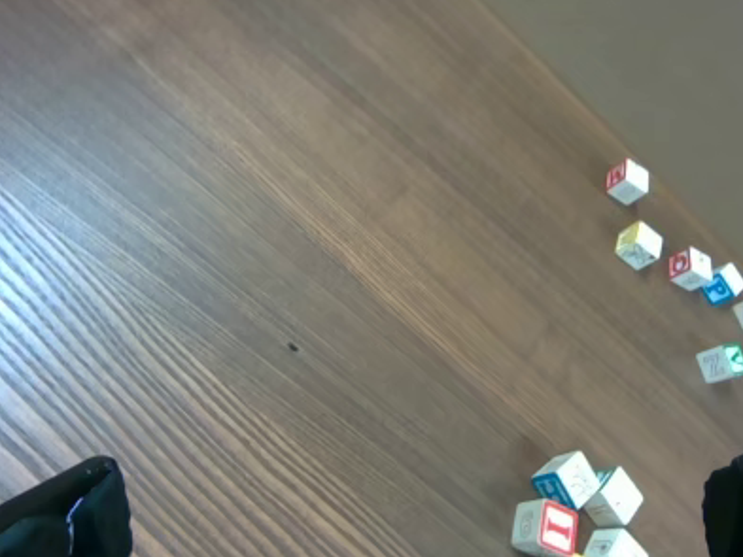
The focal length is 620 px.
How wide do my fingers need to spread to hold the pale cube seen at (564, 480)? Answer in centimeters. ~3.6 cm
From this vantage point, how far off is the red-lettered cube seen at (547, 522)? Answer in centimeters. ~39.7 cm
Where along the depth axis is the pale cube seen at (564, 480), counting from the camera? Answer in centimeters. ~41.7 cm
